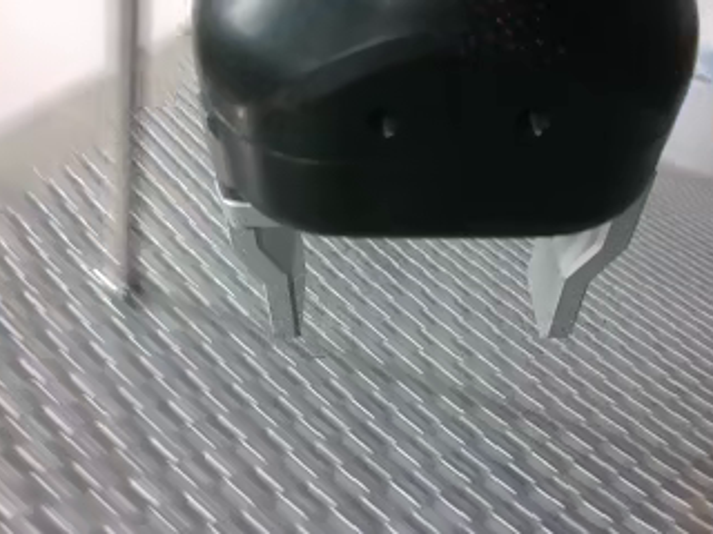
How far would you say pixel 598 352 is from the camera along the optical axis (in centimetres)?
38.0

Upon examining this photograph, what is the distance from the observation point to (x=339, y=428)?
283 millimetres

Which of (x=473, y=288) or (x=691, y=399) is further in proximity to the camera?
(x=473, y=288)

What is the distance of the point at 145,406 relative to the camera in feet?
0.885

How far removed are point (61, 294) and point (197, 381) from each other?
82mm

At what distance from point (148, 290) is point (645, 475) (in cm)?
24.8

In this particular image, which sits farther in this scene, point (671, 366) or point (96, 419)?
point (671, 366)

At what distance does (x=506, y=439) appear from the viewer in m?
0.301

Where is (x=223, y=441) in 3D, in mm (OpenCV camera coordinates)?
(-52, 68, 263)

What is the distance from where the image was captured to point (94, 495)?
23.0 cm

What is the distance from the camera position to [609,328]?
0.407m

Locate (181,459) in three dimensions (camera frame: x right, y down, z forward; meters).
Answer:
(-0.065, 0.072, 0.251)

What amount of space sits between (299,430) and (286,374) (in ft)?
0.112

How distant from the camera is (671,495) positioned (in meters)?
0.294

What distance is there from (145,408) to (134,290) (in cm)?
8.0

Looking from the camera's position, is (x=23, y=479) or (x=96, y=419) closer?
(x=23, y=479)

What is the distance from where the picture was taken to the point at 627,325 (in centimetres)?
41.3
